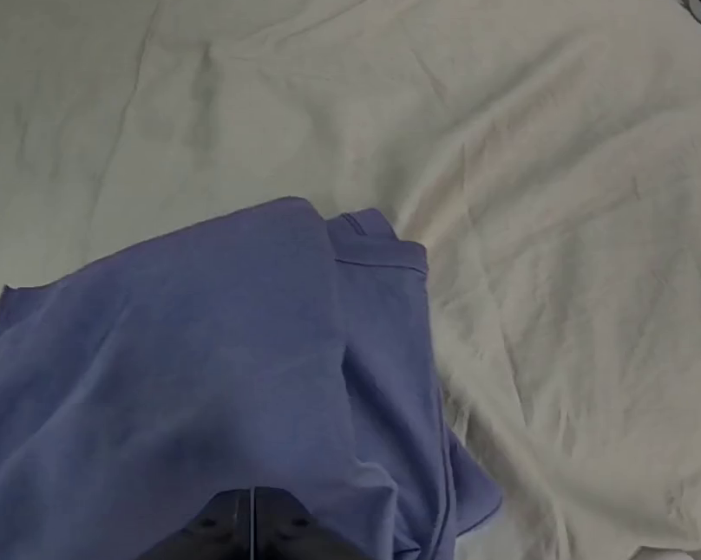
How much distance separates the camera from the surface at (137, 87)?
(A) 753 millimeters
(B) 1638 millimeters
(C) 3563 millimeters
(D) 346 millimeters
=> D
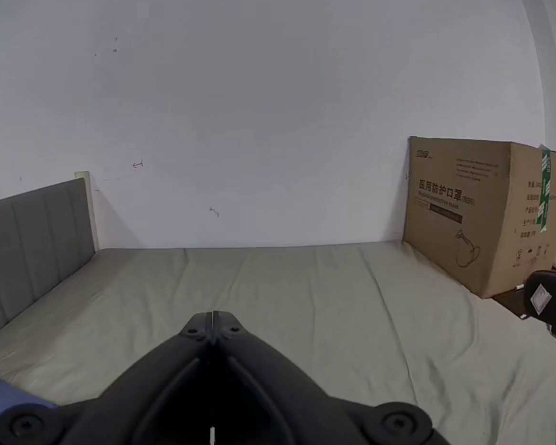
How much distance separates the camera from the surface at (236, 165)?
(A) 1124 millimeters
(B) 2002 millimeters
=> A
